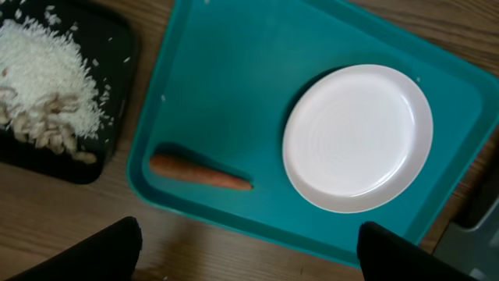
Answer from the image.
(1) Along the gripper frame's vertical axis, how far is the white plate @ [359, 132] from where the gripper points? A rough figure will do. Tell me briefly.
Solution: It's 6 cm down in the gripper's frame.
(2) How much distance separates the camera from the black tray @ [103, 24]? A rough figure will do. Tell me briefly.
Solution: Maybe 27 cm.
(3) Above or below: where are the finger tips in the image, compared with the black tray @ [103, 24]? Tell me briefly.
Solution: The finger tips appear below the black tray @ [103, 24] in the image.
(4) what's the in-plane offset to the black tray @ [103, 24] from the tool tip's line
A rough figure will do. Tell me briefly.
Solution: Just 16 cm left and 7 cm up.
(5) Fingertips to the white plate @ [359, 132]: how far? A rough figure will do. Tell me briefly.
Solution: Looks like 27 cm.
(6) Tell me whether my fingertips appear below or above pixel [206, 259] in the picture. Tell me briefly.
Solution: The fingertips appear above pixel [206, 259] in the picture.
